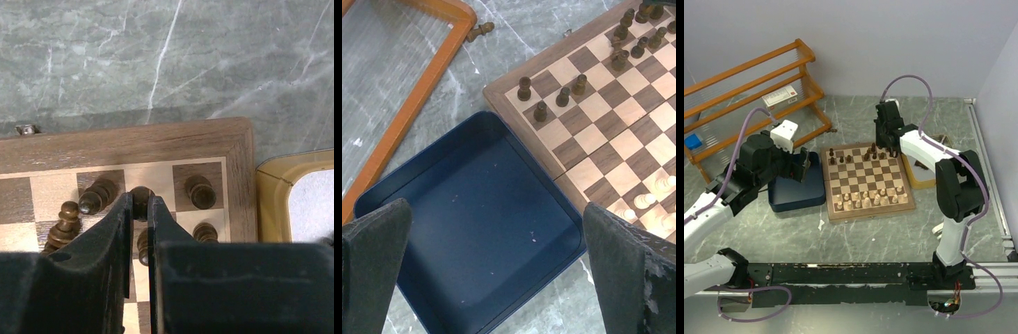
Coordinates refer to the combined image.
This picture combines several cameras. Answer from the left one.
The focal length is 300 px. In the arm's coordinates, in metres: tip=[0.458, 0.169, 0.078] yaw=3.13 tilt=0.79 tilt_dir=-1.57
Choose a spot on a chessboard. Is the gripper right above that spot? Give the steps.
Chessboard: at (63, 143)
Where the gripper would land: (145, 197)
Offset right in the picture ≈ -0.053 m
Offset up in the picture ≈ 0.030 m
Picture right, in the arm's axes = (cos(yaw), sin(yaw)) = (cos(3.13), sin(3.13)) = (-1.000, 0.012)
Picture up, in the arm's axes = (-sin(yaw), cos(yaw)) = (-0.012, -1.000)
Move = offset right × picture right + offset up × picture up = -0.053 × (-1.000, 0.012) + 0.030 × (-0.012, -1.000) = (0.053, -0.031) m
New position = tip + move = (0.458, 0.169) + (0.053, -0.031) = (0.511, 0.138) m
Distance to move = √(0.053² + (-0.031)²) = 0.061 m
Lined up (within 0.02 m)? 0.061 ≥ 0.02, so no
